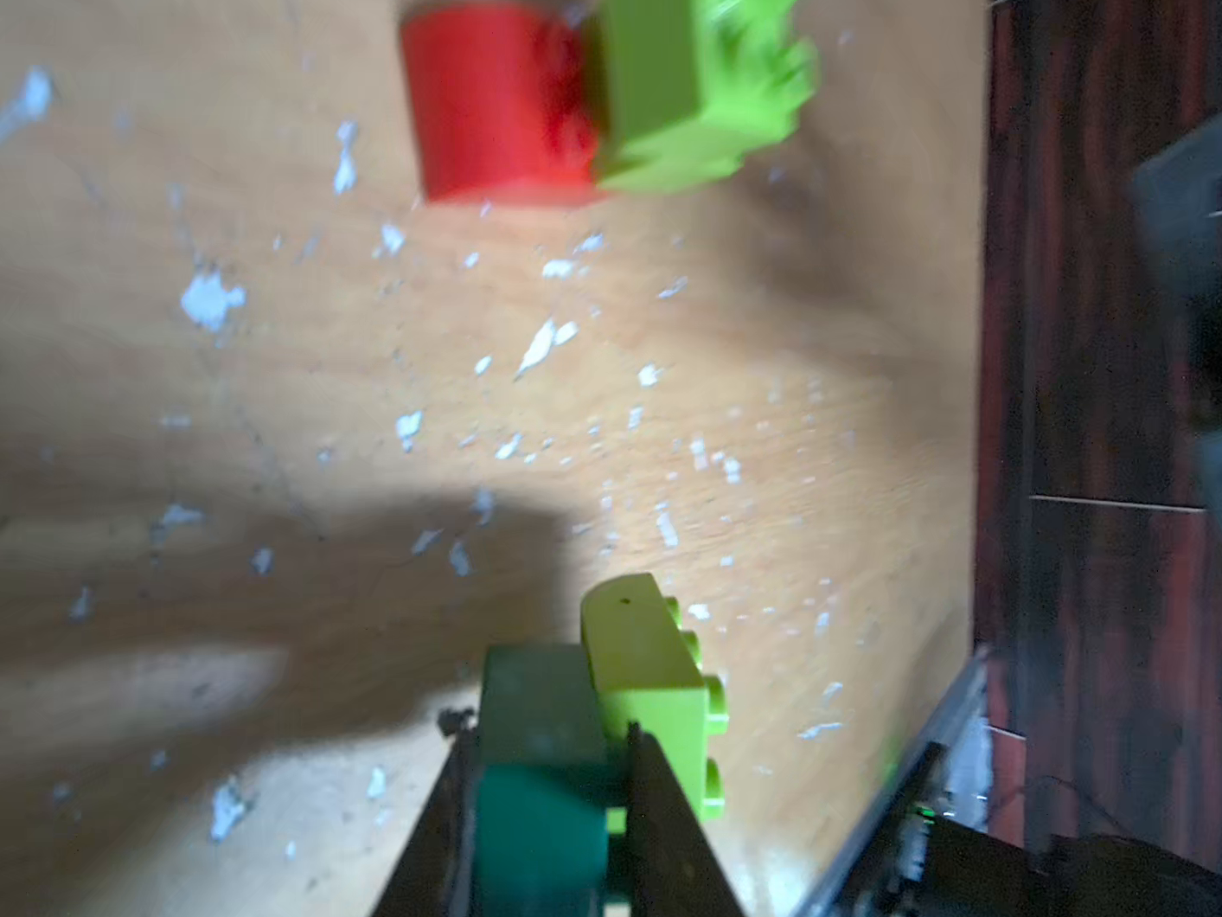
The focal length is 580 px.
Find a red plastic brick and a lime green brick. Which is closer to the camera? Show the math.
Red plastic brick: pixel (492, 59), depth ≈ 11.4 cm
Lime green brick: pixel (706, 69), depth ≈ 9.3 cm
Depths: 9.3 < 11.4
Closer: lime green brick
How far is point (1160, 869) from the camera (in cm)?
29.2
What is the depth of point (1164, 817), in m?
0.507
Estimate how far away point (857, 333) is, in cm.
30.9
